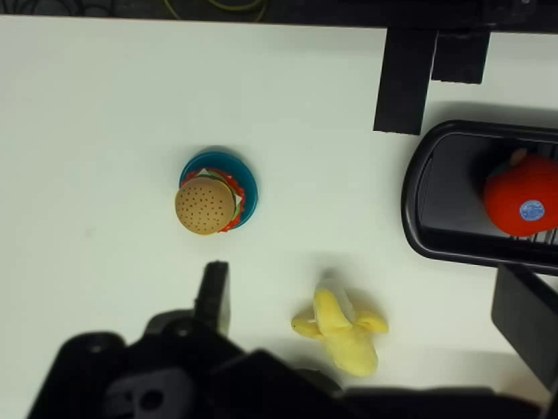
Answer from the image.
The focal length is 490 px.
Camera-to-table at pixel (303, 86) range (mm)? Roughly is fine. Reply in plain English.
Answer:
The estimated depth of the table at pixel (303, 86) from the camera is 554 mm.
How far back from the lens is the point at (407, 14) (mm)? Roughly is fine. Reply in plain English.
Answer:
The distance between the lens and the point at (407, 14) is 512 mm.
How far is it from the point at (129, 226) over to the table at pixel (303, 86) (mm)? Roughly is fine. Reply in plain English.
Answer:
From the point at (129, 226) to the table at pixel (303, 86) it is 299 mm.
Is the point at (289, 47) located more distant from the camera compared to the point at (129, 226)? Yes or no?
Answer:
no
